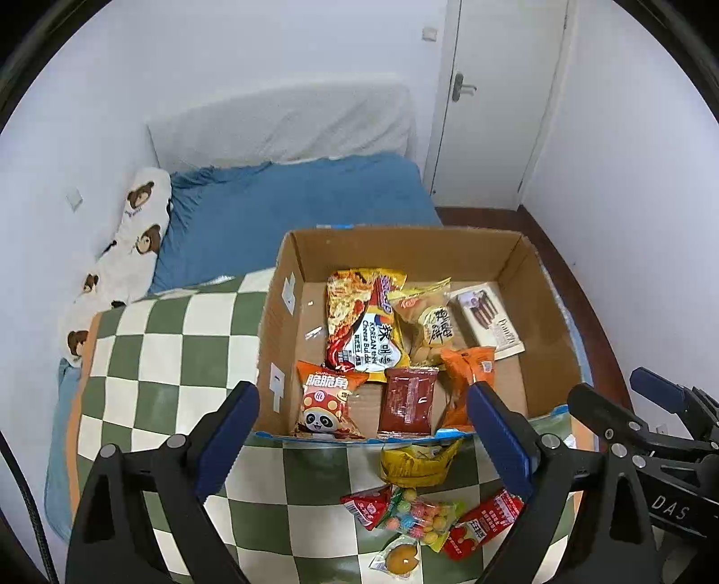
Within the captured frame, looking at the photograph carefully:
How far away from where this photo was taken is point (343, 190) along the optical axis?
114.1cm

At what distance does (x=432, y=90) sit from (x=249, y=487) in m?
1.736

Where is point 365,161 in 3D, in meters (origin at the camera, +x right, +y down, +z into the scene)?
(0.023, -0.746, 1.298)

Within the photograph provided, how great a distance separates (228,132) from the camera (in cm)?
114.0

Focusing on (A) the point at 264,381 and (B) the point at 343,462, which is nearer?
(A) the point at 264,381

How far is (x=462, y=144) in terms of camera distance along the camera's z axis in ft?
4.736

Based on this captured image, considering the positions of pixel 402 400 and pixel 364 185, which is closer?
pixel 402 400

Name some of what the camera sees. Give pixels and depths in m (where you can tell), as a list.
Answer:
- small round pastry [400, 559]
- cardboard box [530, 252]: 0.311 m
- checkered blanket [180, 351]: 0.319 m

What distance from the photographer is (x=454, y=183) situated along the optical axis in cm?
169.6

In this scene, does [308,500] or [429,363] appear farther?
[429,363]

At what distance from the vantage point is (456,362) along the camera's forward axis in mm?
300

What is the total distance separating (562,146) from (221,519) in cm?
221.7

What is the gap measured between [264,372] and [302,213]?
3.050 feet

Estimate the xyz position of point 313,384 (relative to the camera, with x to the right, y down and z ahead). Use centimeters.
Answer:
(-5.0, 8.4, 28.2)

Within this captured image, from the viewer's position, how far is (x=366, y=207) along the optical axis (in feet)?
3.521

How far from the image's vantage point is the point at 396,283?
1.244 ft

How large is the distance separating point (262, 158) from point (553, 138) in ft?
6.162

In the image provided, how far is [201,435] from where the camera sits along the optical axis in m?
0.068
